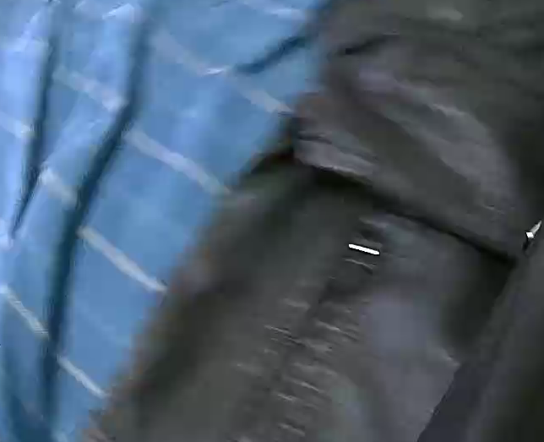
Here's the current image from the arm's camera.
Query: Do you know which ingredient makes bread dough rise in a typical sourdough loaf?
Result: A sourdough starter, containing wild yeast
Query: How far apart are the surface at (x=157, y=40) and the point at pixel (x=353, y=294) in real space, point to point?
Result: The 3D distance between the surface at (x=157, y=40) and the point at pixel (x=353, y=294) comes to 24.3 cm.
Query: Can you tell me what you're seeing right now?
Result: I see a close-up of wrinkled blue fabric with pale lines next to a dark, creased, slightly shiny material with a seam.
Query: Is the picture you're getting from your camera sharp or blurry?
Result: It's rather blurry, with soft edges and little fine detail.
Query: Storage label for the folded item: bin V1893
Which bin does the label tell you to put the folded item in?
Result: Bin V1893
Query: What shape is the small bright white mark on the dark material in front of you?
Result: A short, thin line
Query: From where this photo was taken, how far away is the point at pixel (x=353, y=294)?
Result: The distance from the camera to the point at pixel (x=353, y=294) is 23.9 cm.
